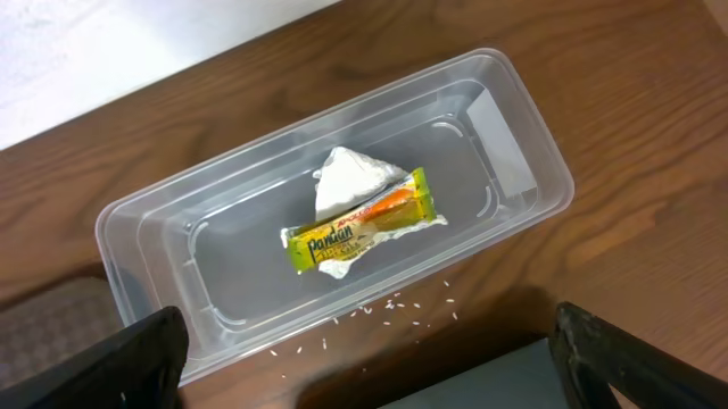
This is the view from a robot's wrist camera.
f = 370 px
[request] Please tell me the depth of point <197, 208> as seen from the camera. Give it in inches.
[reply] 13.5
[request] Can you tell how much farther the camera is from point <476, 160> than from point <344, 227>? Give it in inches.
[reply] 2.1
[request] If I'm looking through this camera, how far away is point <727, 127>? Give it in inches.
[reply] 14.7
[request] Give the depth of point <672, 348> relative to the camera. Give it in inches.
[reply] 13.4
